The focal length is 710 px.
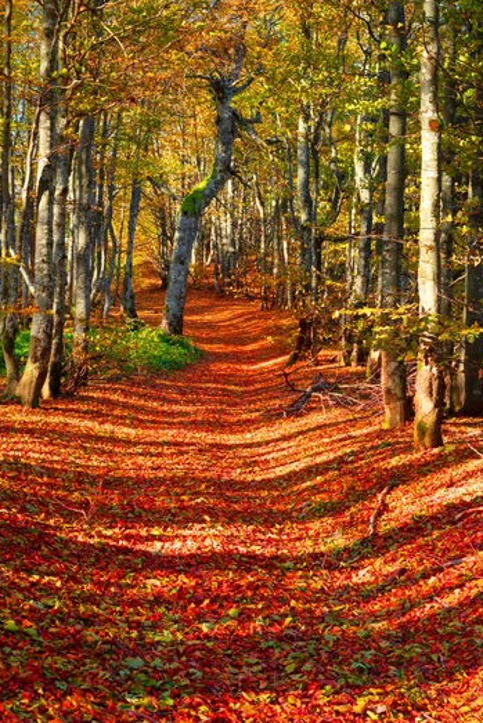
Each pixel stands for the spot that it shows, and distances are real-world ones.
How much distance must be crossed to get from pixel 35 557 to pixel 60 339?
8.65 m

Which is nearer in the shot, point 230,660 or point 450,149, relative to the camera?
point 230,660

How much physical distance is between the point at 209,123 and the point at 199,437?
1274 inches

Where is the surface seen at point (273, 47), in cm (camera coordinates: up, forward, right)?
(1021, 2298, 103)

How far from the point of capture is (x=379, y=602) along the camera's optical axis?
6658 mm

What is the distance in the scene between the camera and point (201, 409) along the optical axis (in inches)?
665

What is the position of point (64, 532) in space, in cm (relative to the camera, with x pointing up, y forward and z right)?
(-182, 761, -188)

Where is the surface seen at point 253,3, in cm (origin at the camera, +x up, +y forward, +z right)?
(1030, 2028, 36)

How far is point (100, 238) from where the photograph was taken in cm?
3013

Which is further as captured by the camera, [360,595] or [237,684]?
[360,595]

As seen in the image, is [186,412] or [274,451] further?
[186,412]

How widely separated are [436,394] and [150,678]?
594cm

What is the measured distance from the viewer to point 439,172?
30.3ft

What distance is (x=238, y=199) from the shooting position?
169 feet

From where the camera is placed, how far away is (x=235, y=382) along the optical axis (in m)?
21.8

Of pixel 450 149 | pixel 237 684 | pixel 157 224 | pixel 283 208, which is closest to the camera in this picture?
pixel 237 684

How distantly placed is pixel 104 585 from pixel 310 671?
6.94ft

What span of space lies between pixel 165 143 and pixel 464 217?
38.4 m

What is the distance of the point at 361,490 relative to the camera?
9.51 metres

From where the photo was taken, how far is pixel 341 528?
8.58 m

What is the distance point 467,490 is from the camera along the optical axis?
321 inches

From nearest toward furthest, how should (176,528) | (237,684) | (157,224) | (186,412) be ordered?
(237,684), (176,528), (186,412), (157,224)

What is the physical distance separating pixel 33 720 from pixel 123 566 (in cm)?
298
